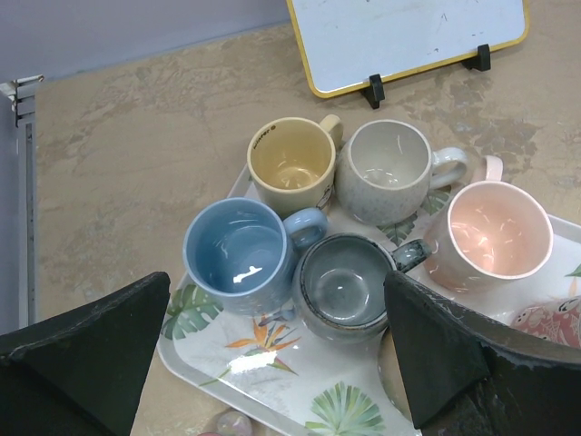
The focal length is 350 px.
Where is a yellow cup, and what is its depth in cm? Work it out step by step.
Pixel: (291, 156)
Edge pixels: (293, 117), (299, 209)
Apparent size = √((299 - 293)² + (209 - 117)²) = 92 px
True size ≈ 8.8 cm
Depth = focal length · true size / apparent size = 350 · 8.8 / 92 = 33.5 cm
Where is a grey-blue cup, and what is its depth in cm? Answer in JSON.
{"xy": [338, 283], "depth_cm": 35.6}
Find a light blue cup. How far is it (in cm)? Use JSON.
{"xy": [241, 256], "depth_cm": 37.8}
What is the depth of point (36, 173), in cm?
44.5
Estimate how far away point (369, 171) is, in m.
0.375
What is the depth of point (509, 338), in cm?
7.9
